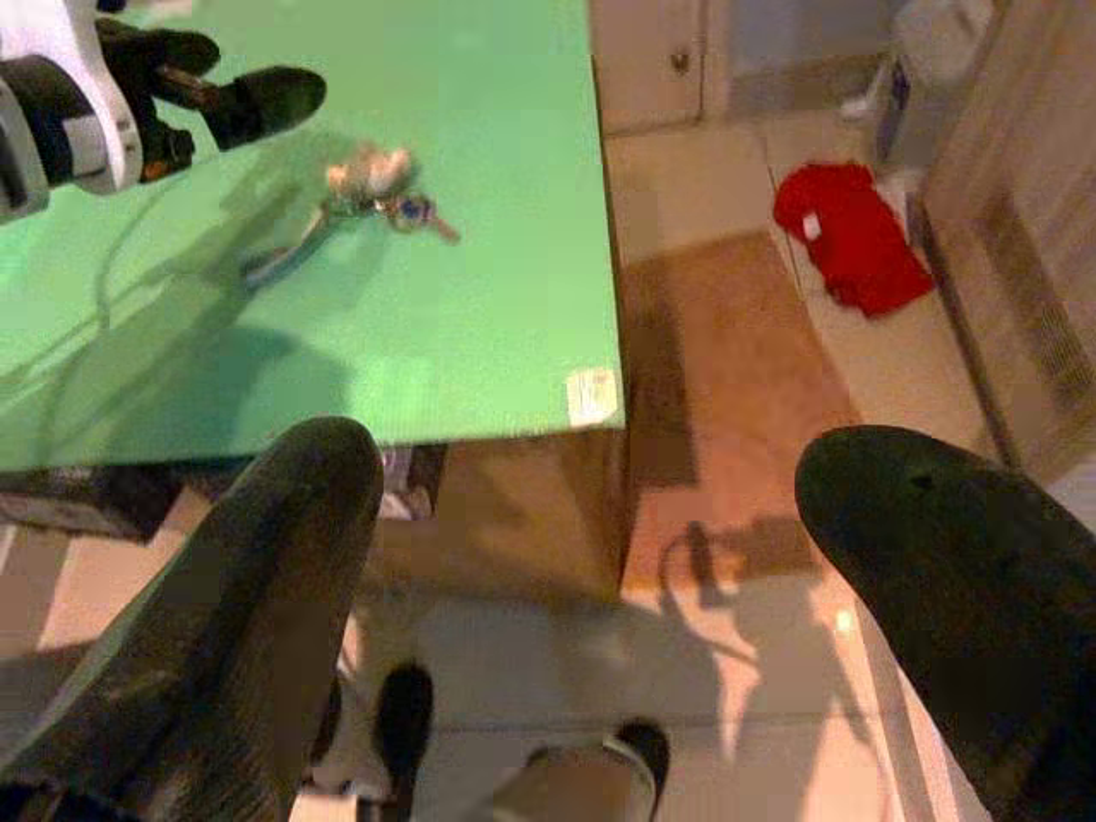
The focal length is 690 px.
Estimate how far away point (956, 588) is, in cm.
7.2
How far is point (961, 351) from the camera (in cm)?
85.4
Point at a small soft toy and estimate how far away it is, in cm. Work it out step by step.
Pixel: (831, 206)
Edges: (812, 259), (892, 214)
Span in pixels = √((892 − 812)² + (259 − 214)²) = 92 px
Real span ≈ 11.9 cm
Distance = focal length × real span / span in pixels = 690 × 11.9 / 92 = 89.2 cm
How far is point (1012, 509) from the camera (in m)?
0.07
